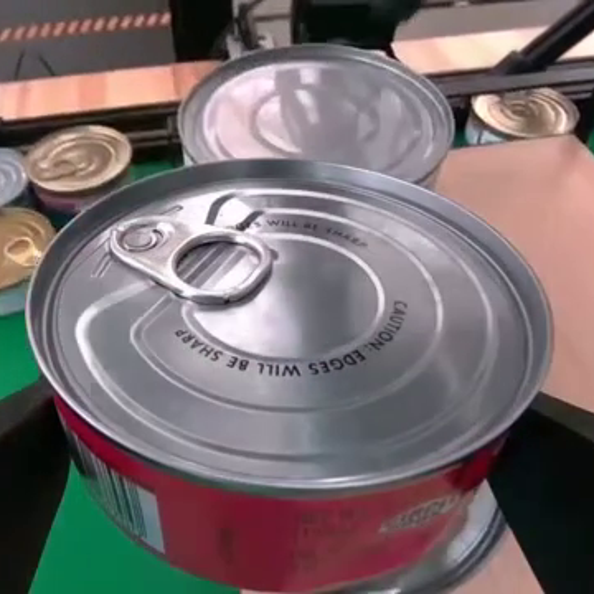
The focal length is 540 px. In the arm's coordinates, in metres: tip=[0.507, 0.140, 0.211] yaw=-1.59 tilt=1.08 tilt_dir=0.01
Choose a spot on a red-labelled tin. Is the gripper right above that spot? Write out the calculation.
Red-labelled tin: pixel (289, 357)
Where the gripper would land: (276, 395)
Gap right in the image ≈ 0.002 m
Gap up in the image ≈ -0.011 m (as if seen from straight overhead; perspective puts the point's pixel above the landing spot)
Image right, in the arm's axes = (cos(yaw), sin(yaw)) = (cos(-1.59), sin(-1.59)) = (-0.019, -1.000)
Image up, in the arm's axes = (-sin(yaw), cos(yaw)) = (1.000, -0.019)
Move = gap right × image right + gap up × image up = 0.002 × (-0.019, -1.000) + (-0.011) × (1.000, -0.019) = (-0.011, -0.002) m
New position = tip + move = (0.507, 0.140) + (-0.011, -0.002) = (0.496, 0.138) m
Distance to move = √((-0.011)² + (-0.002)²) = 0.011 m
Lined up (within 0.02 m)? 0.011 < 0.02, so yes
